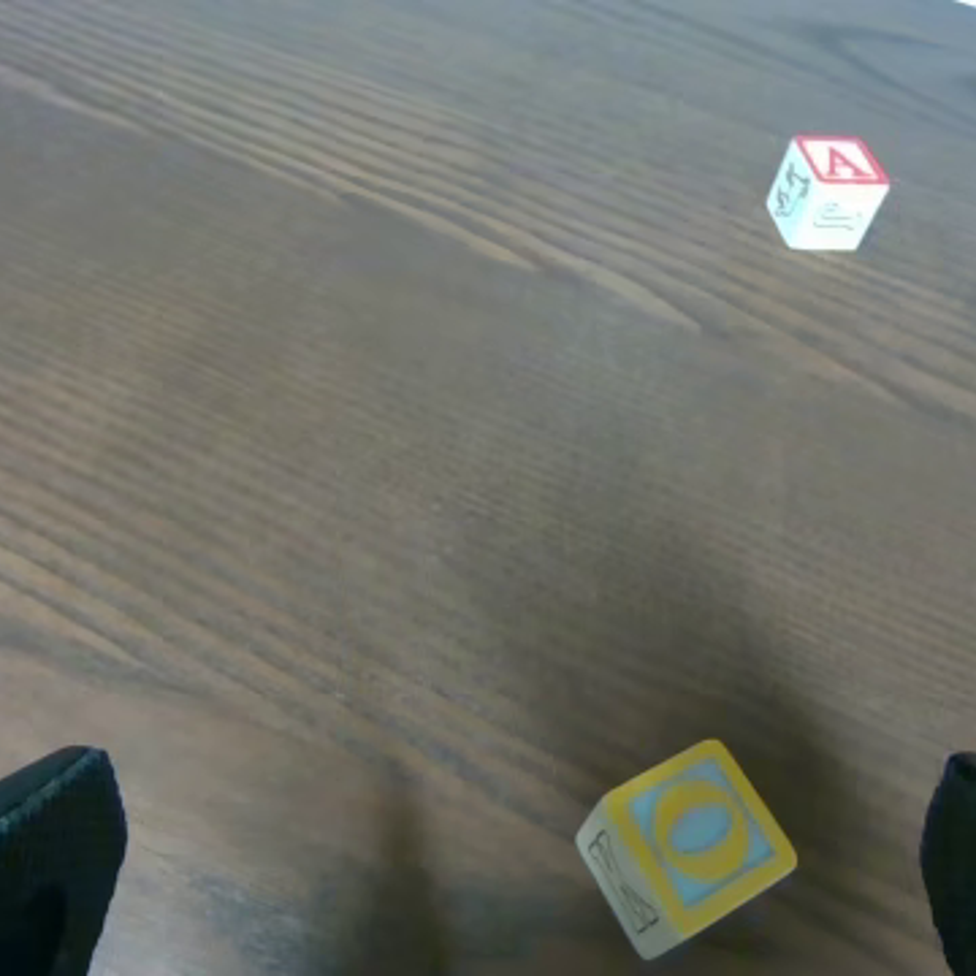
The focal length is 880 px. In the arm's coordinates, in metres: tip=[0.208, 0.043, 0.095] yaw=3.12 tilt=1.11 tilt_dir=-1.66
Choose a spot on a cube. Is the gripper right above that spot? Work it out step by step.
Cube: at (681, 841)
Where the gripper would land: (435, 965)
Error right in the image ≈ 0.045 m
Error up in the image ≈ 0.019 m
Image right, in the arm's axes = (cos(yaw), sin(yaw)) = (cos(3.12), sin(3.12)) = (-1.000, 0.022)
Image up, in the arm's axes = (-sin(yaw), cos(yaw)) = (-0.022, -1.000)
Move = error right × image right + error up × image up = 0.045 × (-1.000, 0.022) + 0.019 × (-0.022, -1.000) = (-0.045, -0.018) m
Goal = tip + move = (0.208, 0.043) + (-0.045, -0.018) = (0.163, 0.025) m
Length of the move = √((-0.045)² + (-0.018)²) = 0.048 m
Lined up (within 0.02 m)? 0.048 ≥ 0.02, so no
